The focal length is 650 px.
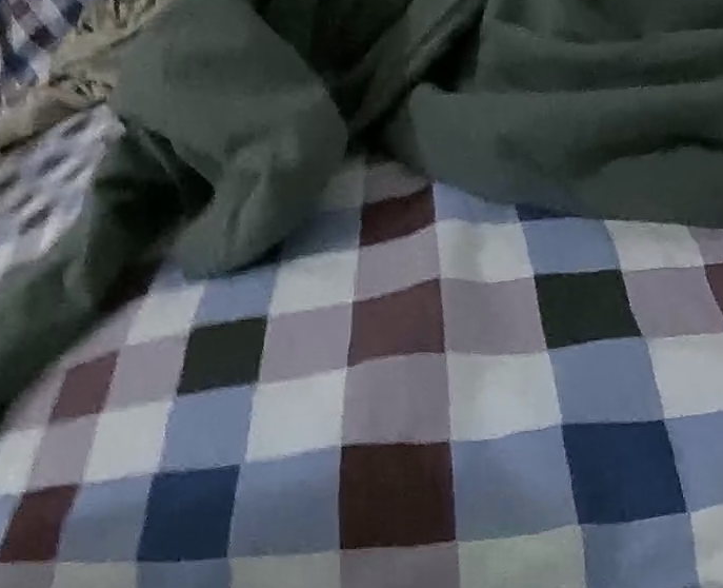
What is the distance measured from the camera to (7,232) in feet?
1.145

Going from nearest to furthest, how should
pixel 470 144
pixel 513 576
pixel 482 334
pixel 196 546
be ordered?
pixel 513 576, pixel 196 546, pixel 482 334, pixel 470 144

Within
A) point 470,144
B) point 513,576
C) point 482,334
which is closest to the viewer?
point 513,576

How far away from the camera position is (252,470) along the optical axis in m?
0.151

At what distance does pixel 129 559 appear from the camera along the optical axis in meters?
0.141

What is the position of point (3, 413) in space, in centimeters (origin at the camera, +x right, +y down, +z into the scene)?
(-12.4, 3.6, 19.8)

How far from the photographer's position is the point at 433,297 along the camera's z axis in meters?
0.178

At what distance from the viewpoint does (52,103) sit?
0.484 m

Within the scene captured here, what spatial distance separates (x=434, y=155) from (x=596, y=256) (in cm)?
6.6

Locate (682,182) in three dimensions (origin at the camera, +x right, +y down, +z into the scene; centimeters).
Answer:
(9.3, -3.6, 17.4)

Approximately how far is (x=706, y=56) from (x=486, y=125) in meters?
0.071

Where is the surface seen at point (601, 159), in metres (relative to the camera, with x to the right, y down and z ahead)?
(0.070, -0.042, 0.181)

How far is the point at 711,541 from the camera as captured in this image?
111mm

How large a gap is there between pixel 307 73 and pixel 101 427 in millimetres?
135

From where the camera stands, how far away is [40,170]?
1.393ft

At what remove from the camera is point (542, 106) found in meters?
0.182

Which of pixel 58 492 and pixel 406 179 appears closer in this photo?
pixel 58 492

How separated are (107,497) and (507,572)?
0.342 feet

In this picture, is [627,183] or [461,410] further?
[627,183]

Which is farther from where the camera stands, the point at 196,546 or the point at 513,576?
the point at 196,546

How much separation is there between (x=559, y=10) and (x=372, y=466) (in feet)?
0.462

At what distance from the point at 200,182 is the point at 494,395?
0.143m

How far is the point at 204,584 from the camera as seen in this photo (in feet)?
0.435
